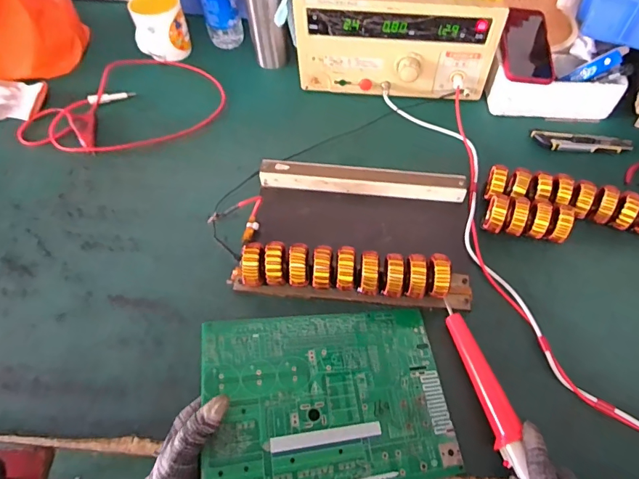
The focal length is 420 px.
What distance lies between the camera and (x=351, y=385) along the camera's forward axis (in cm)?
44.2

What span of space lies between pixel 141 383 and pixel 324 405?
0.686ft

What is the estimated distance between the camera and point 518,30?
3.106 ft

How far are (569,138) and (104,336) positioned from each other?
0.727 m

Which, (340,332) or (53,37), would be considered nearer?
(340,332)

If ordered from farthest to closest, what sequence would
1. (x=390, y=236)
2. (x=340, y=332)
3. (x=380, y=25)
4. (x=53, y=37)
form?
(x=53, y=37) > (x=380, y=25) > (x=390, y=236) > (x=340, y=332)

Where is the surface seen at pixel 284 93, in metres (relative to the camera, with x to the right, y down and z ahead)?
(-0.060, -0.261, 0.751)

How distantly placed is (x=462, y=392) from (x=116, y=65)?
746 millimetres

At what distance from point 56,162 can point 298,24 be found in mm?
418

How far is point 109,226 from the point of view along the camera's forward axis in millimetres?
600

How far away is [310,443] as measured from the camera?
0.402 meters

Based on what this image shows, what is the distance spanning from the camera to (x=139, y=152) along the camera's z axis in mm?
678

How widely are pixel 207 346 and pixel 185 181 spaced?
29.4 centimetres

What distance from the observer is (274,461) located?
15.23 inches

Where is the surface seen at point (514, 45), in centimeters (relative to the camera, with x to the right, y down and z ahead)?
(47.3, -47.0, 96.5)

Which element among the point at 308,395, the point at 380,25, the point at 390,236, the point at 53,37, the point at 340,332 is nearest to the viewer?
the point at 308,395

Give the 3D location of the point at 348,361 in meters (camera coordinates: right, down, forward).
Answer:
(0.033, 0.133, 0.455)

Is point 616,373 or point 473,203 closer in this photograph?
point 616,373

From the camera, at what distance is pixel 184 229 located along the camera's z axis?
0.594 meters

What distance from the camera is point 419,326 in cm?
50.0

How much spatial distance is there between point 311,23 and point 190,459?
587mm

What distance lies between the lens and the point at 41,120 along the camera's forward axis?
0.711 m

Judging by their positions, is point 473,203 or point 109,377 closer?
point 109,377
